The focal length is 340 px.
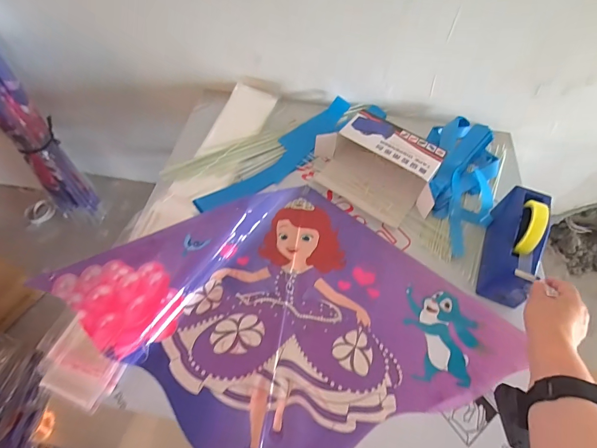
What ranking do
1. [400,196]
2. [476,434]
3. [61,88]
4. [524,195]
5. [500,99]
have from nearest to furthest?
[476,434]
[524,195]
[400,196]
[500,99]
[61,88]

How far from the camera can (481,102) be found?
825mm

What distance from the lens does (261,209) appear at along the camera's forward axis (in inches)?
27.15

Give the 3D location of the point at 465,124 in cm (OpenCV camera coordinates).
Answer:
(39.9, -23.7, 81.8)

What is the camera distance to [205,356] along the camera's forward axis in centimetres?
54.8

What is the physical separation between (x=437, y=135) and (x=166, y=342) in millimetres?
716

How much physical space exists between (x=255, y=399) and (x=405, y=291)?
31.4cm

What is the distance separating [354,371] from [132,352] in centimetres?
34.6

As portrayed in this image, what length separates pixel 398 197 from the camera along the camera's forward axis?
0.719 metres

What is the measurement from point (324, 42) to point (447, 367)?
0.733 meters

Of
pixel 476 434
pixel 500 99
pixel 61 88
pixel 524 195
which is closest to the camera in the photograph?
pixel 476 434

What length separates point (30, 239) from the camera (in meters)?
1.184

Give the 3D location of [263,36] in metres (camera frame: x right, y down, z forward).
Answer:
(-0.080, -0.433, 0.793)

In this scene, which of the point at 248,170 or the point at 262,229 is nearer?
the point at 262,229

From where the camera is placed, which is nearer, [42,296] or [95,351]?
[95,351]

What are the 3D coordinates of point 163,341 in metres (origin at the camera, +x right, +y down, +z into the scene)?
(-0.218, 0.190, 0.556)

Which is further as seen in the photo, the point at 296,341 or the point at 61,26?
the point at 61,26

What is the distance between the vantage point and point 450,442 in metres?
0.500

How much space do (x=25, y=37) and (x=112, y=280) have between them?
2.379ft

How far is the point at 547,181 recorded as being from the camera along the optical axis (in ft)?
3.153

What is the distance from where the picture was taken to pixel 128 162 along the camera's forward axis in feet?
3.955

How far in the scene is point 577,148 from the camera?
87.7 cm

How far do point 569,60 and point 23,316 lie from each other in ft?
4.900
